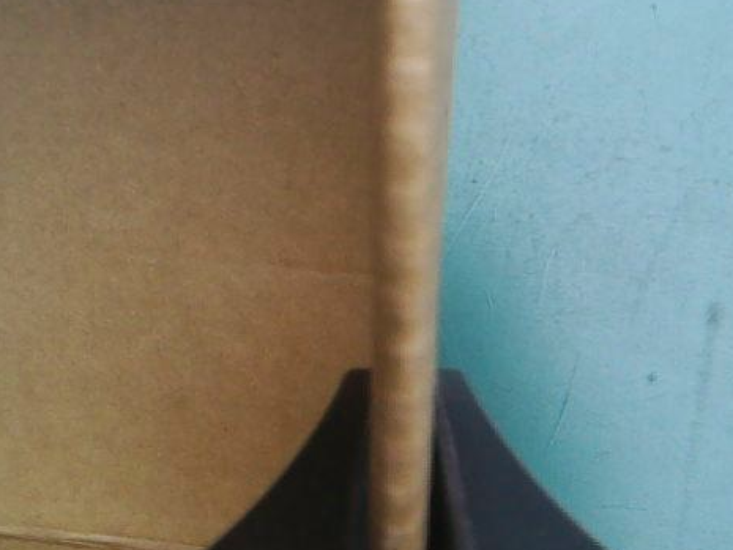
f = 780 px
Q: Find the depth of the surface at (640, 262). In centimeters, please. Round it.
A: 34 centimetres
Q: What depth does the camera see the surface at (475, 375) at (centimeters)? Round it.
A: 35 centimetres
Q: Give the depth of the surface at (309, 511) relative to the camera. In centimeters, please. Round it.
A: 8 centimetres
Q: distance from camera to the surface at (618, 356) (centimeters)? Round it.
A: 34 centimetres
Q: Estimate depth: the surface at (522, 29). In centimeters, please. Round it.
A: 37 centimetres
Q: Distance of the surface at (628, 14) from camera < 30 centimetres?
A: nope
Q: Tell me the distance from the viewpoint to the surface at (541, 306). In centimeters, please. Round it.
A: 35 centimetres
Q: Determine the distance from the surface at (309, 511) to the surface at (541, 306). In centimeters, please. Round it.
A: 28 centimetres
